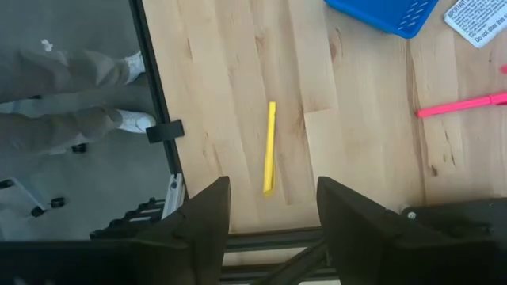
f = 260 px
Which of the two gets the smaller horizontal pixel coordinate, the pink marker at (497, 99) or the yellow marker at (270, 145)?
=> The yellow marker
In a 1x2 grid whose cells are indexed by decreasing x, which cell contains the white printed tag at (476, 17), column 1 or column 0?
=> Column 0
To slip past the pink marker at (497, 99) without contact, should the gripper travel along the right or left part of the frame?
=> Left
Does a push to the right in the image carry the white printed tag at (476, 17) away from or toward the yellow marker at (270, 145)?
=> Away from
